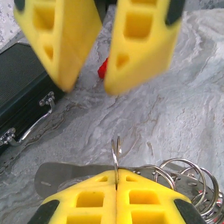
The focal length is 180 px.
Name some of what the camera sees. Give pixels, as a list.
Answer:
- keyring (116, 154)

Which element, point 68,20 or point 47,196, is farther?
point 47,196

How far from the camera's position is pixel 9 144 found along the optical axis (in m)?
0.32

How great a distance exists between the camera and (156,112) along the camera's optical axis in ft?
1.04

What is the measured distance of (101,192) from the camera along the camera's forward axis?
71mm

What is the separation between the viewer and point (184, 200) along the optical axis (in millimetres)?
63

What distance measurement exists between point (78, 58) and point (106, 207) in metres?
0.07

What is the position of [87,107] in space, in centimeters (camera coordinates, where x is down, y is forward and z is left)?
(-0.8, 35.5, 4.8)

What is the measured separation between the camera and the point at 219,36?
1.389 ft

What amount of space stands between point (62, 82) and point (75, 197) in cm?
5.0

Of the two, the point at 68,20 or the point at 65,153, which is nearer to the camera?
the point at 68,20

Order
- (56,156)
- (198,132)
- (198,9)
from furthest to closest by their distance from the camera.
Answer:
(198,9), (56,156), (198,132)

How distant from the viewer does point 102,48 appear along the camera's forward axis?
19.27 inches

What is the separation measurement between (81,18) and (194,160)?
0.764ft

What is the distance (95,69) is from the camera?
0.43 m

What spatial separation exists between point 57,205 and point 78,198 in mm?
11

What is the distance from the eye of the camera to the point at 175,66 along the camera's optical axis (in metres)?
0.38

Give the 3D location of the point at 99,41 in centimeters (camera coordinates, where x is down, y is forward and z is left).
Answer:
(-19.8, 51.5, 3.5)
